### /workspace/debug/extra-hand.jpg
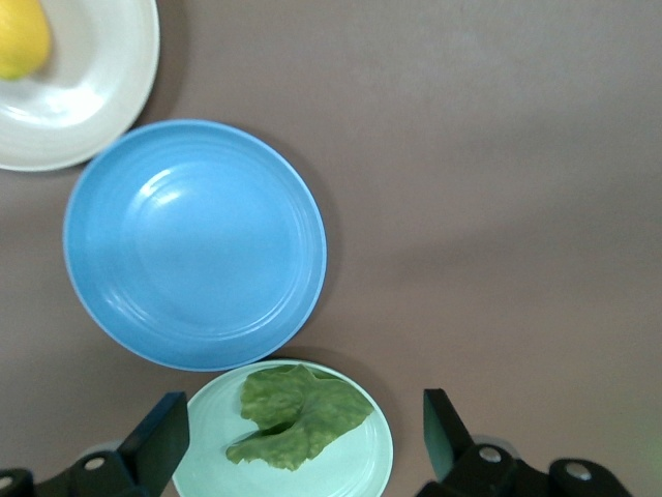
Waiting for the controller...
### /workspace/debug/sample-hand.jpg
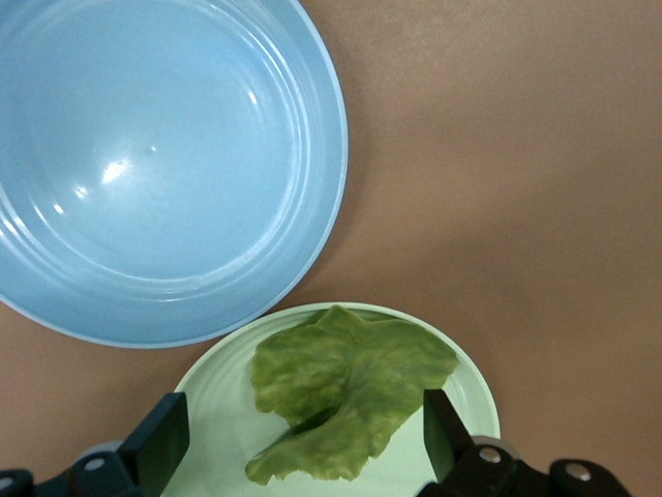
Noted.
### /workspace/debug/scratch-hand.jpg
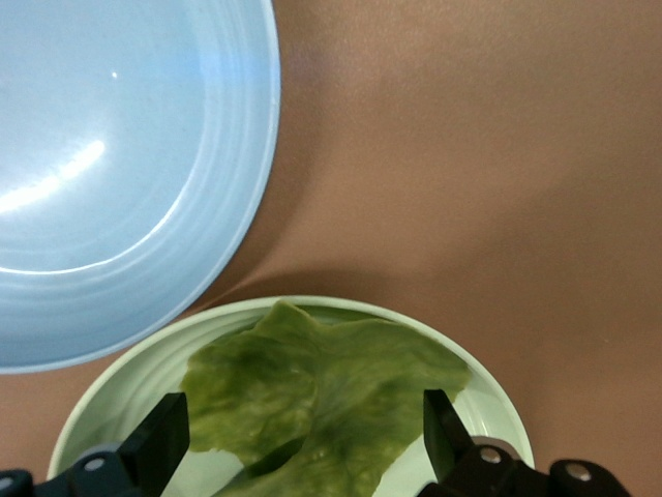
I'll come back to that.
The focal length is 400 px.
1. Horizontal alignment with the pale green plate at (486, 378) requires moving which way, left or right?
right
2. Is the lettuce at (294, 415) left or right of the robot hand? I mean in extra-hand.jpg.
left
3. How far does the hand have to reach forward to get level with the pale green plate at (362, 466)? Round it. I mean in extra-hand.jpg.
0.19 metres
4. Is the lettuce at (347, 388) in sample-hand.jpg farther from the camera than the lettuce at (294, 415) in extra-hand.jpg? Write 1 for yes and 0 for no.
0
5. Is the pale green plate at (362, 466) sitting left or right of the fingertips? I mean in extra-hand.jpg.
right
